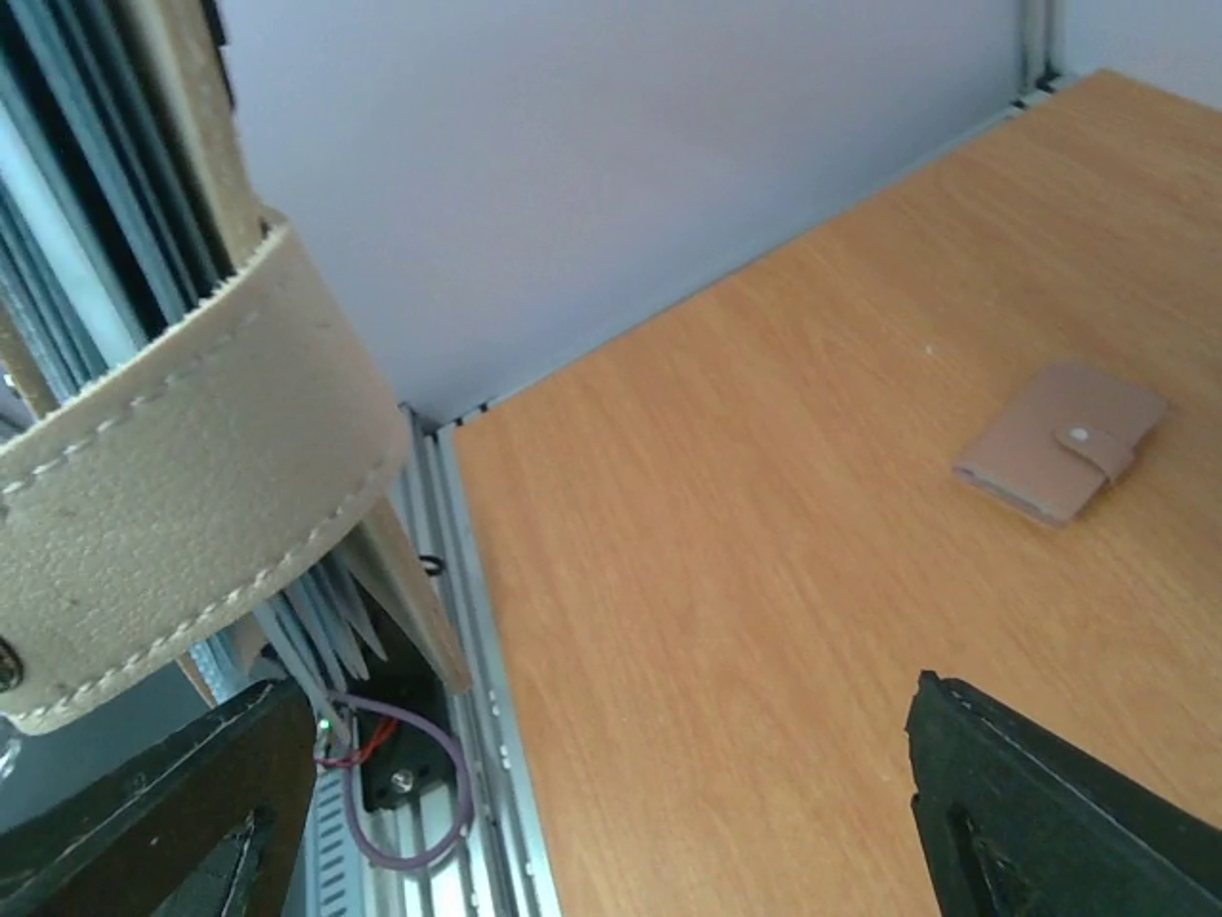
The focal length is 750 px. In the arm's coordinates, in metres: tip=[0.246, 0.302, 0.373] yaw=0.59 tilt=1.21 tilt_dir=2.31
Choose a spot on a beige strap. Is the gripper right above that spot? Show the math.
Beige strap: at (182, 507)
Going straight down, the gripper lands: below the image
Offset right in the image: about -0.016 m
Offset up in the image: about -0.002 m
Image right, in the arm's axes = (cos(yaw), sin(yaw)) = (cos(0.59), sin(0.59)) = (0.831, 0.556)
Image up, in the arm's axes = (-sin(yaw), cos(yaw)) = (-0.556, 0.831)
Move = offset right * image right + offset up * image up = -0.016 * (0.831, 0.556) + (-0.002) * (-0.556, 0.831) = (-0.012, -0.011) m
Target = tip + move = (0.246, 0.302) + (-0.012, -0.011) = (0.234, 0.291) m
Length of the move = sqrt((-0.012)^2 + (-0.011)^2) = 0.016 m
Lined up (within 0.02 m)? 0.016 < 0.02, so yes
